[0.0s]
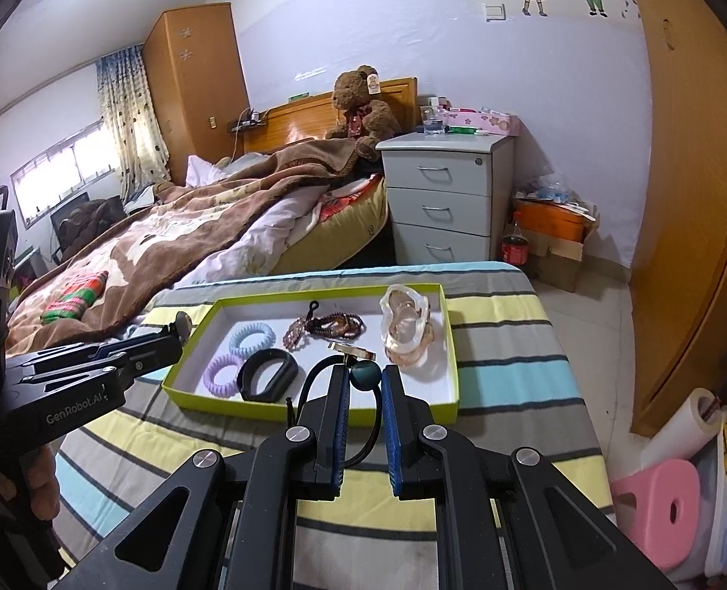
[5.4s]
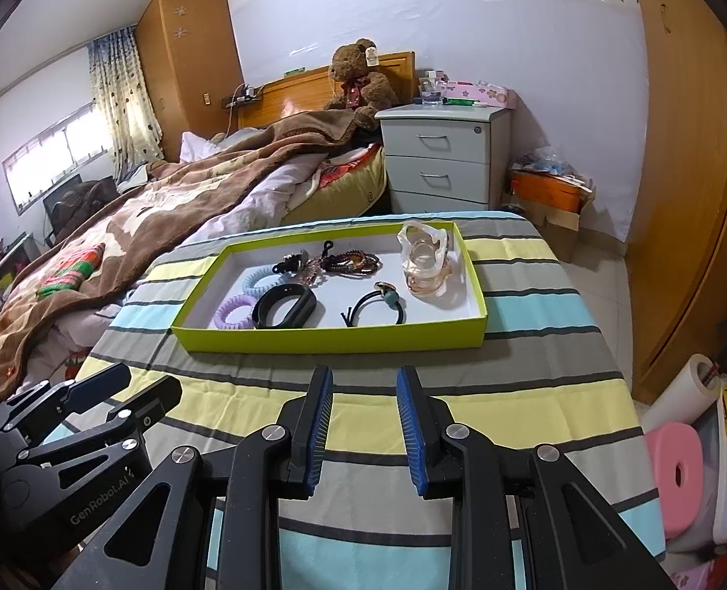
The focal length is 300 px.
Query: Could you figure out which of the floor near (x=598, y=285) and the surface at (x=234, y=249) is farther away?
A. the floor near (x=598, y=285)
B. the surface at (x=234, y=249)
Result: A.
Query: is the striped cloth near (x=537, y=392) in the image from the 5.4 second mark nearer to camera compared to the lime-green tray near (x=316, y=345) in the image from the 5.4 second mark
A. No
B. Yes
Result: B.
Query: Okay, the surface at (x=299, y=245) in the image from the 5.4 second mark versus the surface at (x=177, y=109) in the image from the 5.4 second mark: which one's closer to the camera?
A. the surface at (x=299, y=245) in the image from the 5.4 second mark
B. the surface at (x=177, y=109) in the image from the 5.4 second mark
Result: A.
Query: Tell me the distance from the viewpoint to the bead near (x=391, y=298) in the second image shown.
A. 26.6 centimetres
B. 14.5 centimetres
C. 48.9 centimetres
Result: A.
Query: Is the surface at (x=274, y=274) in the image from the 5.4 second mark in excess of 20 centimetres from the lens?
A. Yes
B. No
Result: A.
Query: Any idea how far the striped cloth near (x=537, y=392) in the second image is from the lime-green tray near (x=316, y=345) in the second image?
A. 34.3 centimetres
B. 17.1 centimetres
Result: B.
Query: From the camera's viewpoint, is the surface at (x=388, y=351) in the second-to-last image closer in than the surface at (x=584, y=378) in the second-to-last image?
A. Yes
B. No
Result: A.
